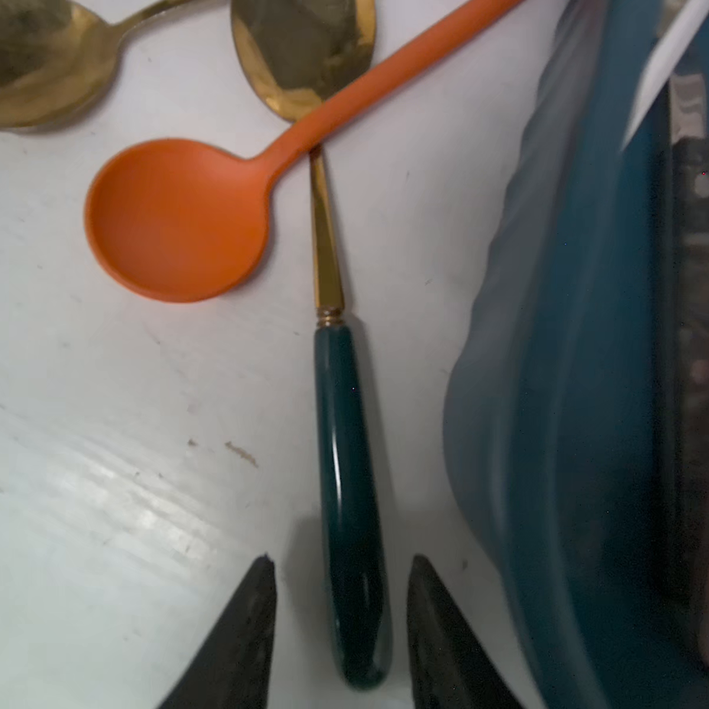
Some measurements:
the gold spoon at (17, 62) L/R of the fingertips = left
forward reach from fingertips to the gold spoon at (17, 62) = 2.7in
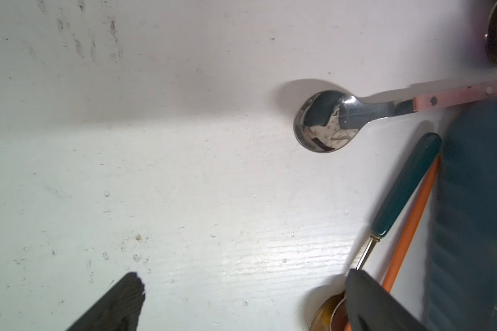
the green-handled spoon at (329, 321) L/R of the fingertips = right
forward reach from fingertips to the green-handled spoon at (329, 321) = 2.0in
